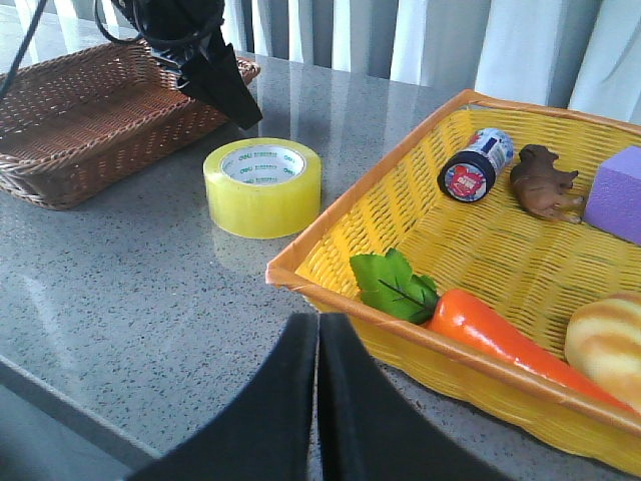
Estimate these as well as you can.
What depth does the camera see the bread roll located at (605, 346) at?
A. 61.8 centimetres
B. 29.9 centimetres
B.
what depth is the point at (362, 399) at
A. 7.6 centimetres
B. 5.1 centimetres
A.
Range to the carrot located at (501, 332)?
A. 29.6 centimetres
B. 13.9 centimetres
A.
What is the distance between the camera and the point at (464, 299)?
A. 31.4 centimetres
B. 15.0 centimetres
A.
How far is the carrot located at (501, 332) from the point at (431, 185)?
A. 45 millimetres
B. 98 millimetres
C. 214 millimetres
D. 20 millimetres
C.
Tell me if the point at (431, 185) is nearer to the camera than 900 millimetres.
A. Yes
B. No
A.
